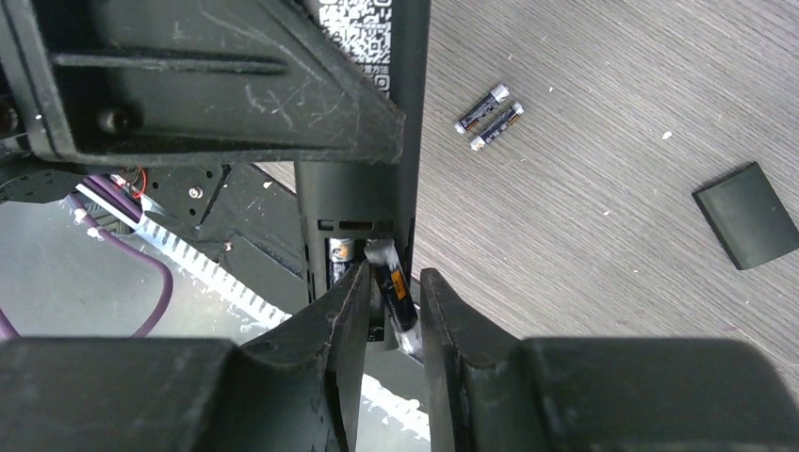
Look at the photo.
How far ahead of the fingertips, in the direction they point, is the small dark cover plate seen at (739, 202)? Round it. Something like 4 in.
How big is the sideways gap from the hand to the small dark cover plate seen at (739, 202), and which way? Round it. My estimate is 9 in to the right.
